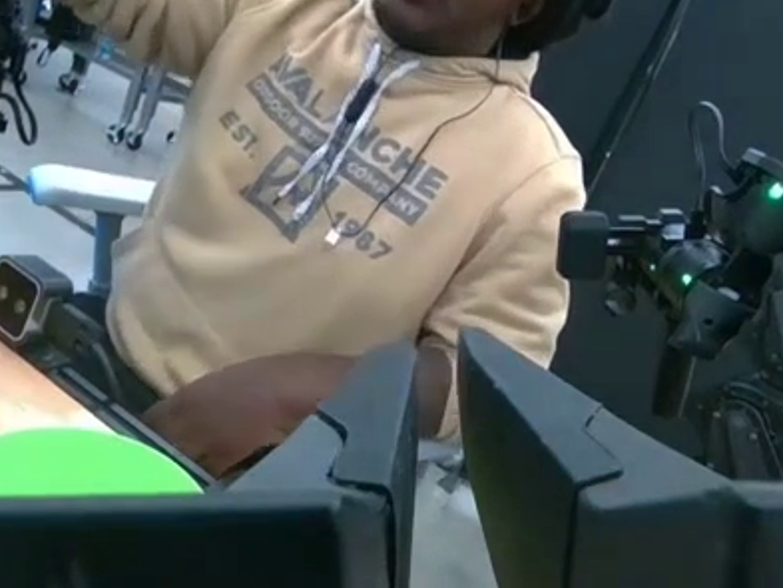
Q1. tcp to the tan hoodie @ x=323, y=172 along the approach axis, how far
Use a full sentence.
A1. The fingertips would draw level with the tan hoodie @ x=323, y=172 after a forward move of 408 millimetres.

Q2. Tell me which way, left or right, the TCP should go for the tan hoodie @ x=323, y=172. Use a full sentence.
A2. The lateral correction needed for the tan hoodie @ x=323, y=172 is to the left.

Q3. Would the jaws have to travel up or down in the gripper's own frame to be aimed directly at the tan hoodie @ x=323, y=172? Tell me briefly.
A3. It's down.

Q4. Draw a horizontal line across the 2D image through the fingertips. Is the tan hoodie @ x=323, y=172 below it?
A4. No.

